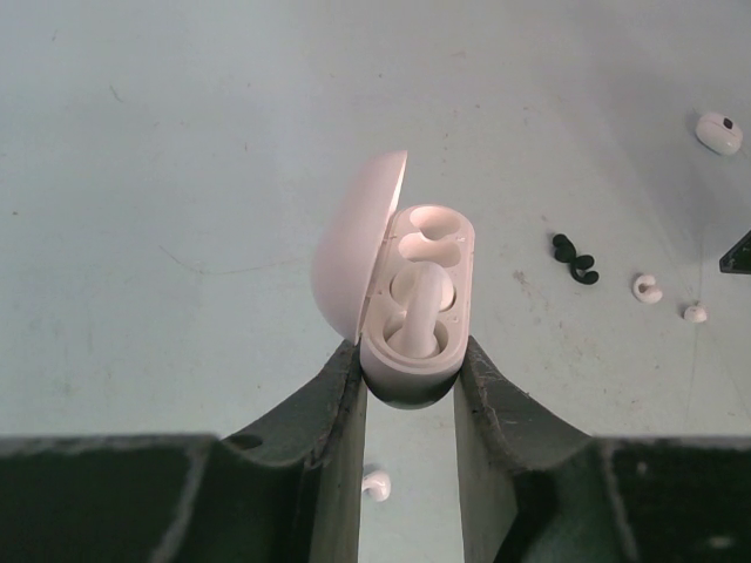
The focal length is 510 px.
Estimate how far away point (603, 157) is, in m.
0.52
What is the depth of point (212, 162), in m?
0.39
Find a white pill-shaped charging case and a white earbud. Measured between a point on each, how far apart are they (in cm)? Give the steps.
White pill-shaped charging case: at (387, 255), depth: about 12.8 cm
White earbud: at (414, 340), depth: about 11.1 cm
Gap across the image: about 2.1 cm
Depth gap = 12.8 - 11.1 = 1.7 cm
Straight-line distance = sqrt(gap across the image^2 + depth gap^2) = sqrt(2.1^2 + 1.7^2) = 2.7 cm
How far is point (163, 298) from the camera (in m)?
0.34
